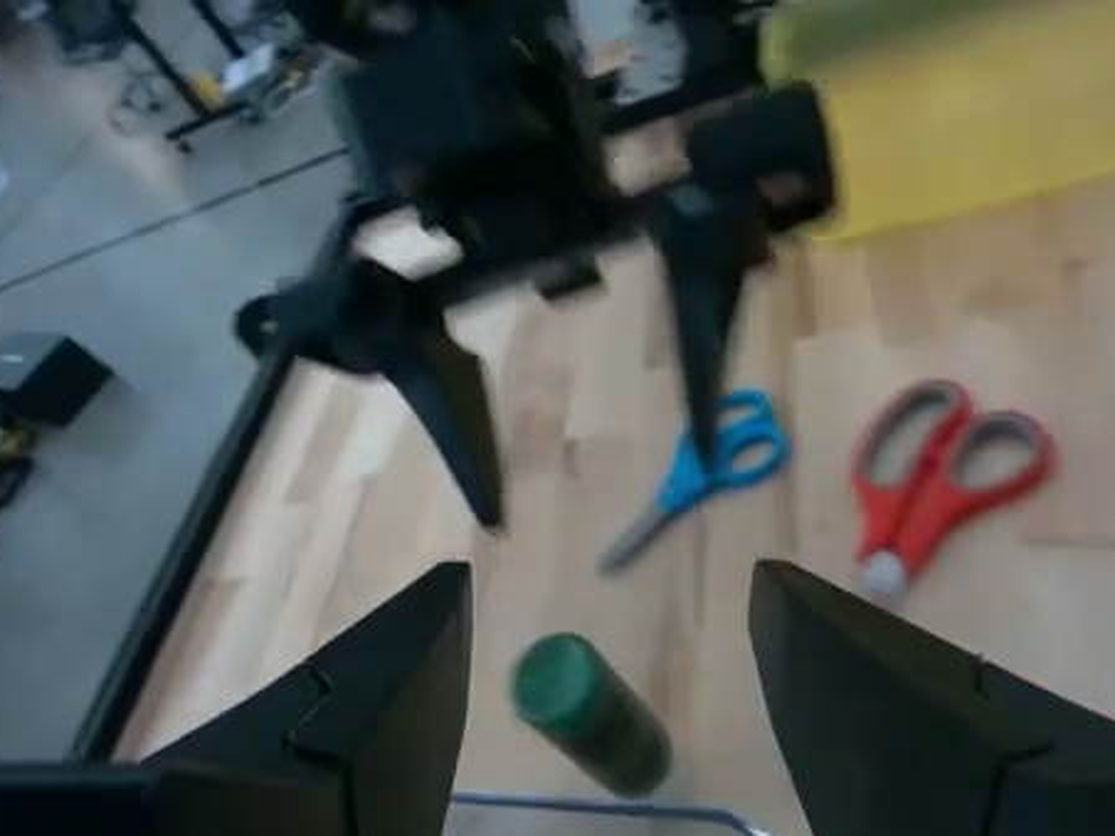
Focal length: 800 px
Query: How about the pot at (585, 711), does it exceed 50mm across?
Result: no
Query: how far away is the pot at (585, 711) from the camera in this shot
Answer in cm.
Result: Around 25.5cm.
